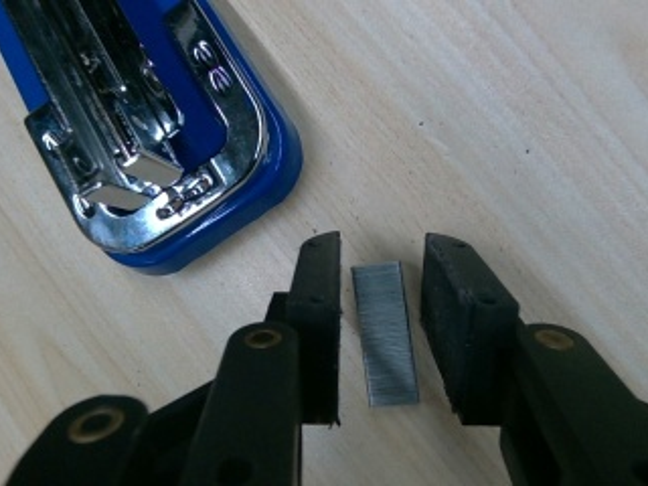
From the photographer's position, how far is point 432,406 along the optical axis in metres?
0.114

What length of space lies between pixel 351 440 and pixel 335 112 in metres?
0.089

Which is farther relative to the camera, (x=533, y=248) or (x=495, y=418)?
(x=533, y=248)

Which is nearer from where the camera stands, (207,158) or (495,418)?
(495,418)

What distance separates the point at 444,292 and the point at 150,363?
0.296 feet

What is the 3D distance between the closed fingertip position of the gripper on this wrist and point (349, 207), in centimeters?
1.9

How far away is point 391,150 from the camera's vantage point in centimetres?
11.7

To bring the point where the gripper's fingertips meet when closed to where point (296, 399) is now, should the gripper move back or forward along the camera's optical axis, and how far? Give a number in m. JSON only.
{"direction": "back", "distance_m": 0.054}

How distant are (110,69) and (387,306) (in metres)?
0.085

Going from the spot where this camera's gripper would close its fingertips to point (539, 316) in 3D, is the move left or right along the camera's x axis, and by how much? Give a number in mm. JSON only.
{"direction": "right", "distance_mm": 41}

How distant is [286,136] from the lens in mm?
110

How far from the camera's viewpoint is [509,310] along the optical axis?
0.069m

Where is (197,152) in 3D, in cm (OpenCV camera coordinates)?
(-3.0, -2.2, 10.8)

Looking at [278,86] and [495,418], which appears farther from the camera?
[278,86]

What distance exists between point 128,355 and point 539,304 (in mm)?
115

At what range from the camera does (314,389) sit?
0.075 meters

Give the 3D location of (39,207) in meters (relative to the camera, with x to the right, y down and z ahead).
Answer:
(-0.085, -0.011, 0.135)

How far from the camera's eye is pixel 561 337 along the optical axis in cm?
6.8

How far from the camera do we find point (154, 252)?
11.4 cm

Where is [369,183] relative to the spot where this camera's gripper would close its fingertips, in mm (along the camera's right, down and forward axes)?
(-2, -22, 6)

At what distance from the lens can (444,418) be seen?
0.114m

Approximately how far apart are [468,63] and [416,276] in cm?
5.7

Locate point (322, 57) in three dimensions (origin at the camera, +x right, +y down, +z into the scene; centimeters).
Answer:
(0.0, -5.1, 12.0)

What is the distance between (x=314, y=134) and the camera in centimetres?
12.0

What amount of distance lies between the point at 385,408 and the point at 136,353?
0.073 m
